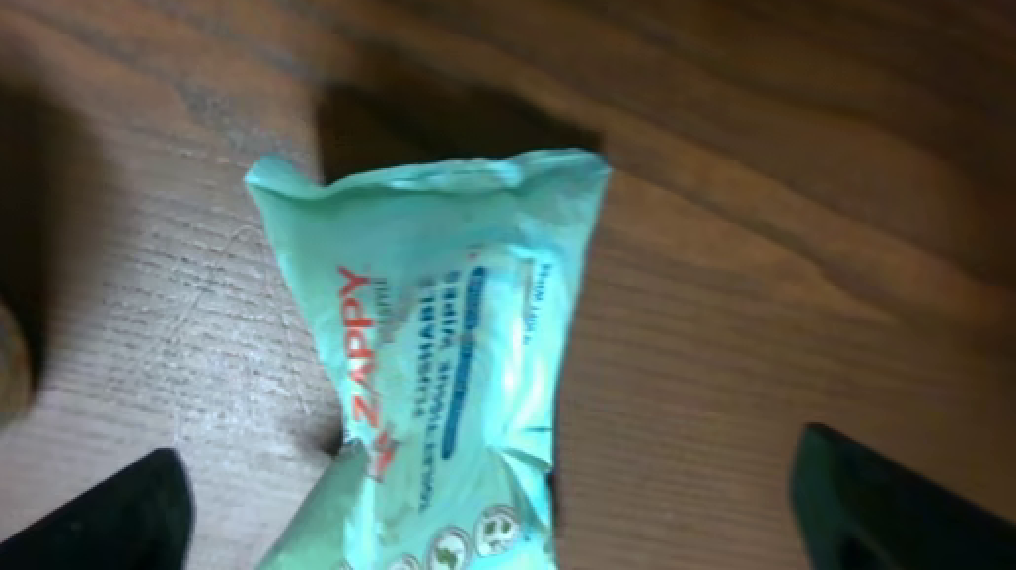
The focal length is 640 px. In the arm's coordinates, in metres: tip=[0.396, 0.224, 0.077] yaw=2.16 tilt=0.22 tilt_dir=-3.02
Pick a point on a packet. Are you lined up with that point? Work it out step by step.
Packet: at (431, 251)
Spot straight below the gripper: (452, 359)
Offset right in the picture ≈ -0.005 m
Offset up in the picture ≈ 0.025 m
Picture right, in the arm's axes = (cos(yaw), sin(yaw)) = (cos(2.16), sin(2.16)) = (-0.556, 0.831)
Picture up, in the arm's axes = (-sin(yaw), cos(yaw)) = (-0.831, -0.556)
Move = offset right × picture right + offset up × picture up = -0.005 × (-0.556, 0.831) + 0.025 × (-0.831, -0.556) = (-0.018, -0.018) m
New position = tip + move = (0.396, 0.224) + (-0.018, -0.018) = (0.378, 0.206) m
Length of the move = √((-0.018)² + (-0.018)²) = 0.025 m
Lined up (within 0.02 m)? 0.025 ≥ 0.02, so no
